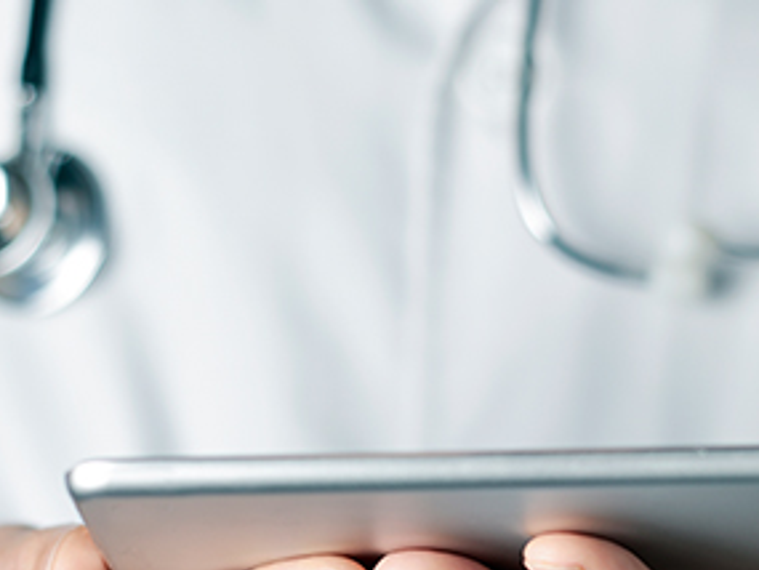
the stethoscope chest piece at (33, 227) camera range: 0.364 m
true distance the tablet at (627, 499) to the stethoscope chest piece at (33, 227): 0.220 m
